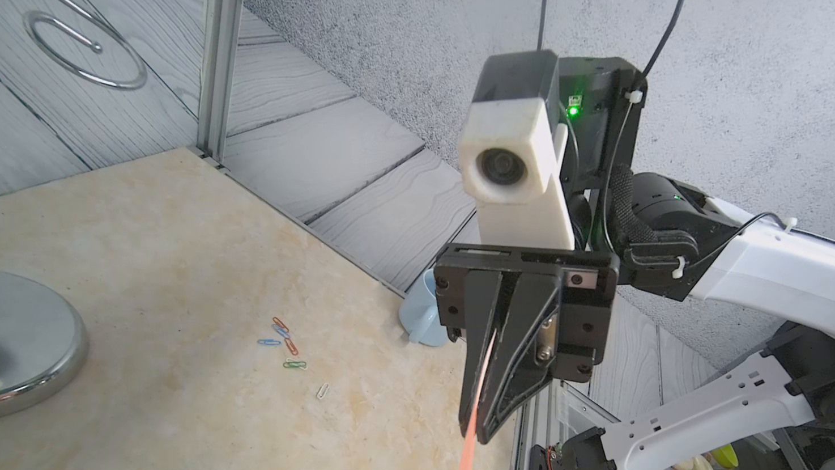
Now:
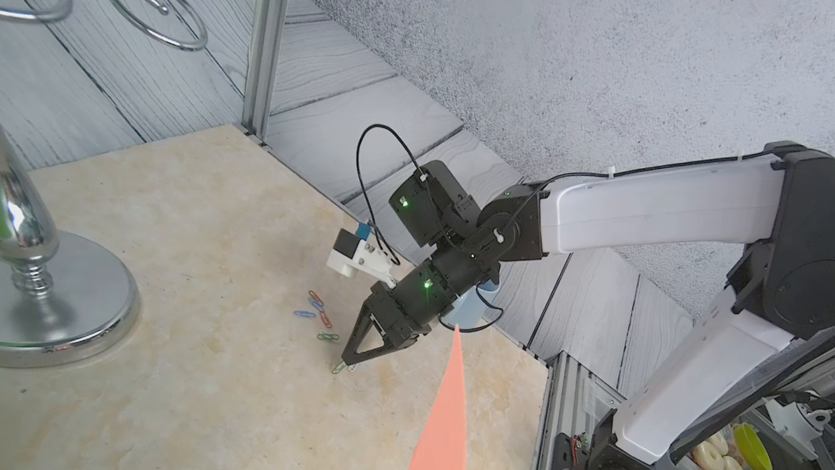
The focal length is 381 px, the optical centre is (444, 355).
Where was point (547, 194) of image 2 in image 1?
moved
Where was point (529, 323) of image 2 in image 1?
hidden
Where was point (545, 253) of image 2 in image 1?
moved
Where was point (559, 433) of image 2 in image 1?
[534, 445]
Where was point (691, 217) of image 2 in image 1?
moved
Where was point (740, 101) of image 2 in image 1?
[686, 119]
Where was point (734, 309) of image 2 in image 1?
moved
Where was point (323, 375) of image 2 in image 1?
[290, 405]
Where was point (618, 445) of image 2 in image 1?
moved
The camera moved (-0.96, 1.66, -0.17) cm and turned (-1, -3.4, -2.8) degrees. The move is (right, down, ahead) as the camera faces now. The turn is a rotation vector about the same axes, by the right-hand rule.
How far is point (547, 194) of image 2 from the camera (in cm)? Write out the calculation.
In image 1: it moved, so can't triangulate
Estimated depth ≈ 34.2 cm
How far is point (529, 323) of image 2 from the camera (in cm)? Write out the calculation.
In image 1: hidden, so can't triangulate
Estimated depth ≈ 82.1 cm
